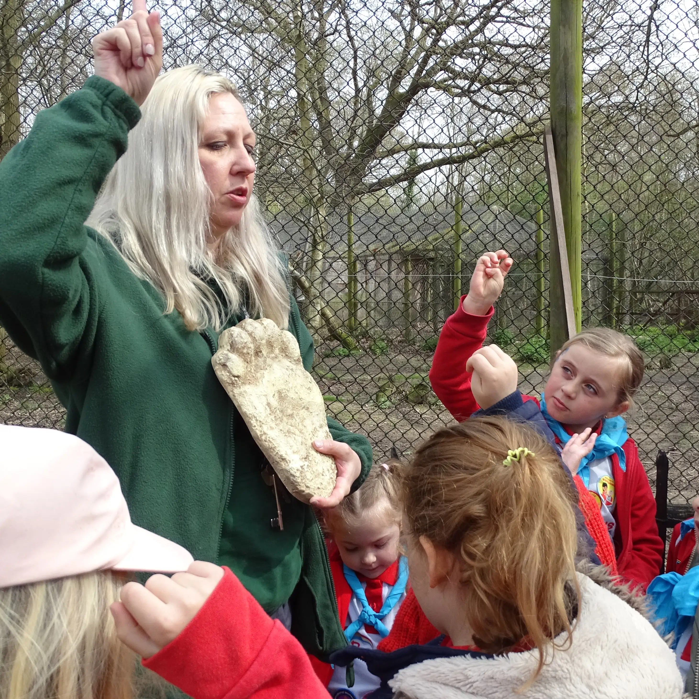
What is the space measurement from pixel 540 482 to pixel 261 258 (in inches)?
35.2

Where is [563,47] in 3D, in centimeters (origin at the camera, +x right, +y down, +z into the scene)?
(91, -128, 265)

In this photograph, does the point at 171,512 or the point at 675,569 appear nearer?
the point at 171,512

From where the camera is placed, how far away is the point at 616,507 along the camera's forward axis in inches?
82.9

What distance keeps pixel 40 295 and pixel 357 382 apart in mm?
3637

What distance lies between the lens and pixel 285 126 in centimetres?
361

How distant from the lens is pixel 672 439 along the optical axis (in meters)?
5.83

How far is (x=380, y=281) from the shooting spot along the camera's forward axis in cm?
523

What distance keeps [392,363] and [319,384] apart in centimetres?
83

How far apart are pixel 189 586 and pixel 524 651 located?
601 mm

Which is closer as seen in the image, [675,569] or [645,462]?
[675,569]

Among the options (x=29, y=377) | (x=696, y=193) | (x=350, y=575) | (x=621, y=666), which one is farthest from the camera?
(x=696, y=193)

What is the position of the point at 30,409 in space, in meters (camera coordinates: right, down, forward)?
(-2.42, 0.45, 4.73)

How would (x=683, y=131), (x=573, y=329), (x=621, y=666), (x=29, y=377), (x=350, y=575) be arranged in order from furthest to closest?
(x=29, y=377) > (x=683, y=131) > (x=573, y=329) > (x=350, y=575) > (x=621, y=666)

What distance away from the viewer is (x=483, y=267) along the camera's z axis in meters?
1.98

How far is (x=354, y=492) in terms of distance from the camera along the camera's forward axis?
6.75 ft

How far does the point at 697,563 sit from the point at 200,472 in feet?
4.65

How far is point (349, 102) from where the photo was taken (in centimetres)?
349

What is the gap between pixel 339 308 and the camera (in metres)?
7.39

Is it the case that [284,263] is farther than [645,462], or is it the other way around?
[645,462]

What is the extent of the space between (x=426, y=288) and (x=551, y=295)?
17.2 ft

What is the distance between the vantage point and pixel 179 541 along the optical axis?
1.26 meters

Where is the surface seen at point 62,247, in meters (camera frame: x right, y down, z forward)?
(-0.48, -0.17, 1.05)
